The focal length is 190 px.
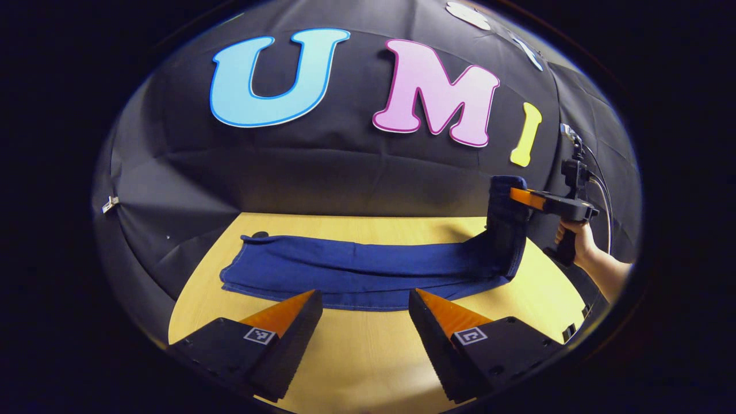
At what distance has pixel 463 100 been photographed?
1.184ft

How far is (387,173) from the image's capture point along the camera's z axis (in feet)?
1.65

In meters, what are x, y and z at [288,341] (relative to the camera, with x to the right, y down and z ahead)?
(-0.043, 0.083, 0.070)

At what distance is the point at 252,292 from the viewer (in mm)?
316

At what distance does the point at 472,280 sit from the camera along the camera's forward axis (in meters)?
0.40

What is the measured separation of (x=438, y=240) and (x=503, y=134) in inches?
18.09

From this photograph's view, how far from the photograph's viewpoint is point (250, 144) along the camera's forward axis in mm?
374

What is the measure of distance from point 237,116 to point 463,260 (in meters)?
0.74

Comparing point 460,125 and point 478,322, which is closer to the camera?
point 478,322

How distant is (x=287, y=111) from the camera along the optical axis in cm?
33.8

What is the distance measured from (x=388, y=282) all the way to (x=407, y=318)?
112mm

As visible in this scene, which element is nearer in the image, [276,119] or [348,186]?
[276,119]

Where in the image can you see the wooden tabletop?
(368,350)

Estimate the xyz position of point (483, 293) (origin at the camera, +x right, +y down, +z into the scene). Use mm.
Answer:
(305, 250, 366)

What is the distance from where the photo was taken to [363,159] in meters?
0.47

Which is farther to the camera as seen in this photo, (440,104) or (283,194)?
(283,194)

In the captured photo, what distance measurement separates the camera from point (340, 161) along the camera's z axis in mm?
459

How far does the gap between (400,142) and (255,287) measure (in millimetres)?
538
